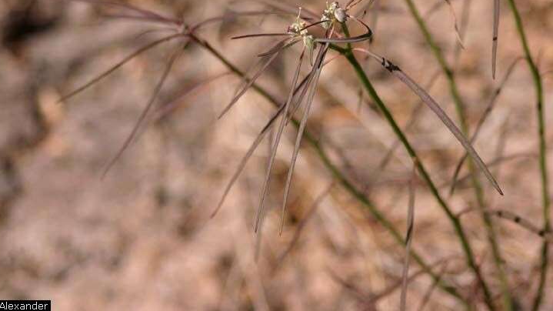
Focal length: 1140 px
Prompt: Please tell me the depth of the slender plant stem at (341, 178) as seen from the camera.
Response: Around 410 millimeters.

